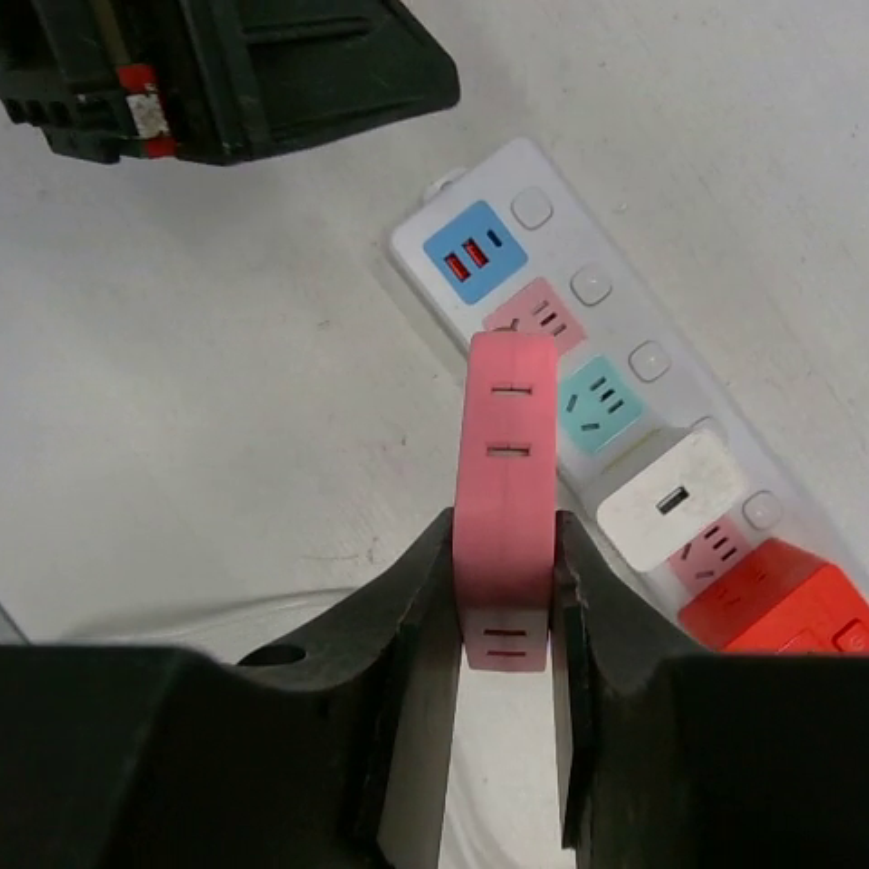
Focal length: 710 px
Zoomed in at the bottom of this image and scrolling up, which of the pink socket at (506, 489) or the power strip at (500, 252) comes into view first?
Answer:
the pink socket
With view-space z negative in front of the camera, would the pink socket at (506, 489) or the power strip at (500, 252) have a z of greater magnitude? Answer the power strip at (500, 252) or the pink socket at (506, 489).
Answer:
the power strip
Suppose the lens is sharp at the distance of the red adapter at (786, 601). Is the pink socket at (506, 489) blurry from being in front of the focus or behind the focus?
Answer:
in front of the focus
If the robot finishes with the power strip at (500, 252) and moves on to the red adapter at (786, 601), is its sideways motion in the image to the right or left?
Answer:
right
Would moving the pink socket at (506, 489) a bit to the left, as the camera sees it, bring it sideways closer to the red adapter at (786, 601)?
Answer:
no
